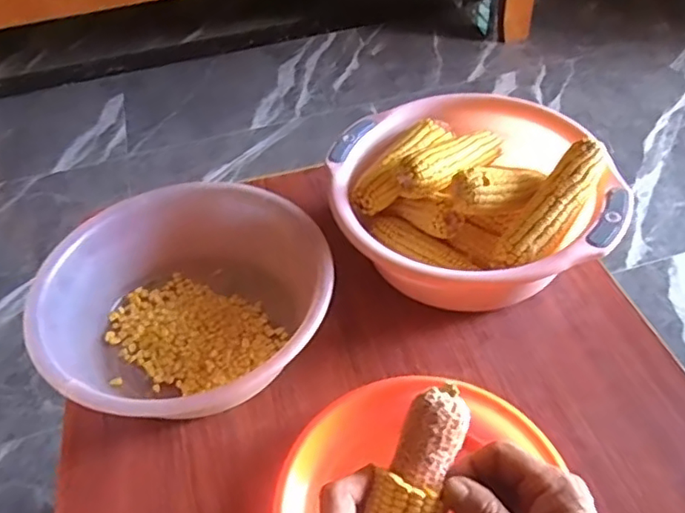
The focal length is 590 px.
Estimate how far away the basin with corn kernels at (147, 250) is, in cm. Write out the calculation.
Edge pixels: (27, 298), (332, 298)
Actual span ≈ 31.1 cm
Apparent span = 332 - 27 = 305 px
Depth = focal length * actual span / apparent span = 590 * 31.1 / 305 = 60.2 cm
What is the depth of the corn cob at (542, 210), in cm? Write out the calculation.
Edge pixels: (599, 142), (503, 268)
Actual span ≈ 16.0 cm
Apparent span = sqrt((599 - 503)^2 + (268 - 142)^2) = 158 px
Depth = focal length * actual span / apparent span = 590 * 16.0 / 158 = 59.7 cm
